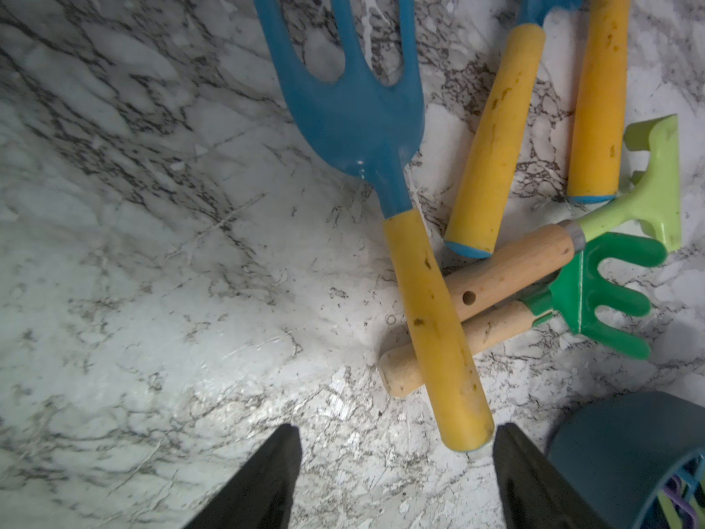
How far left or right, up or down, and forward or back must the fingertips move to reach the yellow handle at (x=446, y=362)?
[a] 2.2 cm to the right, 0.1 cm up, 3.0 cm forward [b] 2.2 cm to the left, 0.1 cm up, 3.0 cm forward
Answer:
[a]
